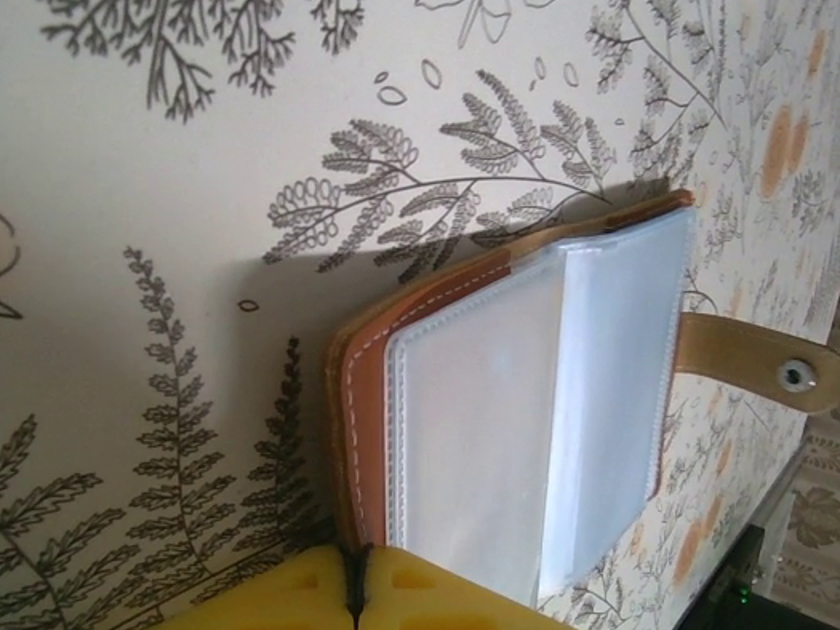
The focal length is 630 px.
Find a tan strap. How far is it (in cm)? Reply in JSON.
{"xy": [797, 373], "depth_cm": 16.5}
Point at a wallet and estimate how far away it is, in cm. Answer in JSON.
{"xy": [500, 390], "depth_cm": 11.8}
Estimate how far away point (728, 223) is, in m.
0.241
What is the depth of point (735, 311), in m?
0.283
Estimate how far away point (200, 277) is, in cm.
7.8
